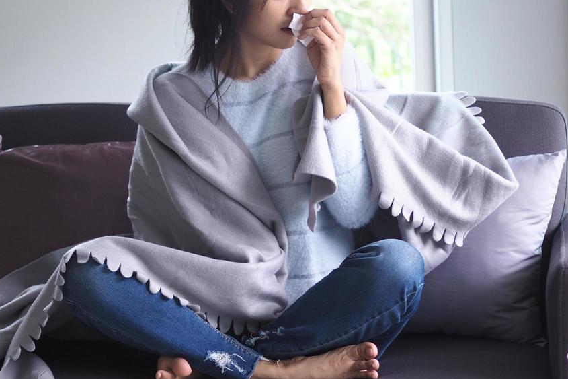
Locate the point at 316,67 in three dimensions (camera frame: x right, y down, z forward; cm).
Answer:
(6, -24, 182)

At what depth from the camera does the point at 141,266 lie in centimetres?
163

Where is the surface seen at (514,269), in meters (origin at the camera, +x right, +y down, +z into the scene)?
(0.43, 0.15, 1.77)

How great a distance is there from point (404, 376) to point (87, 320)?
555 mm

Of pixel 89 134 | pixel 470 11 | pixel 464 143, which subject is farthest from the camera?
pixel 470 11

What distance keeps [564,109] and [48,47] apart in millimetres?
1682

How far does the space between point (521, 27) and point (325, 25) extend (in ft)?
4.46

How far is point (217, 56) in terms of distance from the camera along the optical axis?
1.92 m

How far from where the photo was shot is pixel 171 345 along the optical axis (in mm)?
1567

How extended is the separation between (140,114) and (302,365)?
0.63 meters

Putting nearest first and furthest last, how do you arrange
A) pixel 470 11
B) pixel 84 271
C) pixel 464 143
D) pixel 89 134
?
1. pixel 84 271
2. pixel 464 143
3. pixel 89 134
4. pixel 470 11

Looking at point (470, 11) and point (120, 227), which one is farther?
point (470, 11)

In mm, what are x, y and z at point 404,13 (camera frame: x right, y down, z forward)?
(406, -590, 3125)

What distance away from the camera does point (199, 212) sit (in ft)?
5.90

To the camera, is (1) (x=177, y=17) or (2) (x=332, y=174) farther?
(1) (x=177, y=17)

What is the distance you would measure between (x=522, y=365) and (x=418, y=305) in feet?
0.72

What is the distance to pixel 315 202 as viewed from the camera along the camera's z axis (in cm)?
174

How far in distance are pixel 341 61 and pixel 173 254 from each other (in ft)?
1.71

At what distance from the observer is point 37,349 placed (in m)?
1.83

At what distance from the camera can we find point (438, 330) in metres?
1.82

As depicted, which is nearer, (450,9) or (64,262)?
(64,262)

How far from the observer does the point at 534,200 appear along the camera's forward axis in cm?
183

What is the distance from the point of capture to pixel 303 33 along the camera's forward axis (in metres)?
1.80
